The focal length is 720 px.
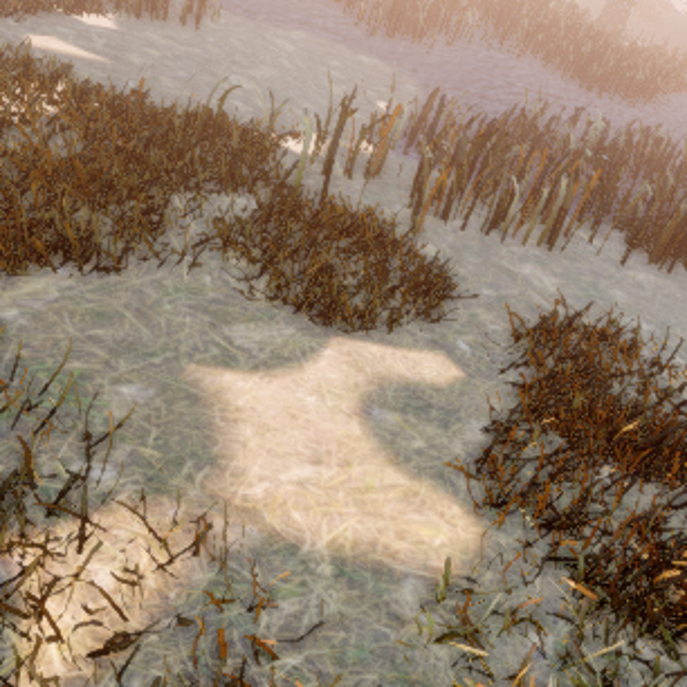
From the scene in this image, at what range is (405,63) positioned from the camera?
66.8ft

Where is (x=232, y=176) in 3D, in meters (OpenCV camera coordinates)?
(-1.30, -1.90, 9.04)

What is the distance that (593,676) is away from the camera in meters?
4.07

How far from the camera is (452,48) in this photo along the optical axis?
23078 mm

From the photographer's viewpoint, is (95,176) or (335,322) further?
(95,176)

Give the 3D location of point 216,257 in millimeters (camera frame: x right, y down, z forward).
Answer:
(-1255, -800, 7470)

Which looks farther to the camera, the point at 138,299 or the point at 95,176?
the point at 95,176

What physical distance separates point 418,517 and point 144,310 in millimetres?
2980

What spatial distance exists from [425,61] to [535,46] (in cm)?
696

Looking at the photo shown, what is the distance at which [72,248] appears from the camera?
644 cm

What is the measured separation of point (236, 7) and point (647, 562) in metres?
18.0

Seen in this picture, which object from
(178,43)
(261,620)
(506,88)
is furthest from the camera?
(506,88)

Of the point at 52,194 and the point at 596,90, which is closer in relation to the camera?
the point at 52,194

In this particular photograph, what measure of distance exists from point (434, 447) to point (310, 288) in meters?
1.90

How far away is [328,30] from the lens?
20359 millimetres

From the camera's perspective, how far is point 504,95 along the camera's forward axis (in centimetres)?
2120

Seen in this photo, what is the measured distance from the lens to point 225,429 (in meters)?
5.20

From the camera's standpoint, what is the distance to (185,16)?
52.4 ft

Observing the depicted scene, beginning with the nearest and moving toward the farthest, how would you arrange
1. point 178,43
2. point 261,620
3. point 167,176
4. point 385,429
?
point 261,620, point 385,429, point 167,176, point 178,43

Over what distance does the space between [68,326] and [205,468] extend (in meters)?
1.84

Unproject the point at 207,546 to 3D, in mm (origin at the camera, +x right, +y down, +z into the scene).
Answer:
(-817, 1245, 4234)

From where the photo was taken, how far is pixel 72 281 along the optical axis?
20.9 ft

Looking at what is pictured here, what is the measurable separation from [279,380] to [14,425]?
203 cm
